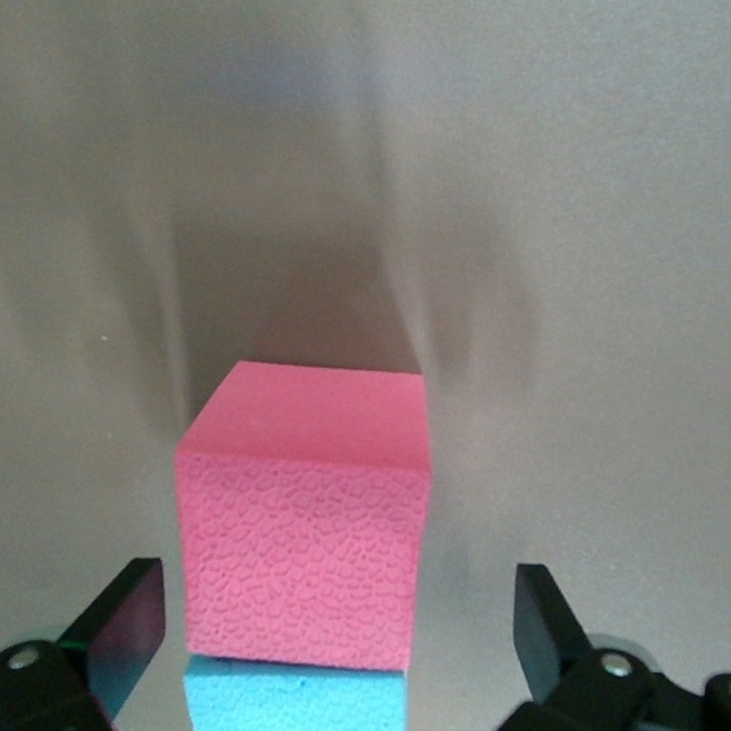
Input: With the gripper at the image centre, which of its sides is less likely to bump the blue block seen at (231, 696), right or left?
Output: right
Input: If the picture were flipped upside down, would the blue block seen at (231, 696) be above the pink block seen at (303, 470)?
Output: yes
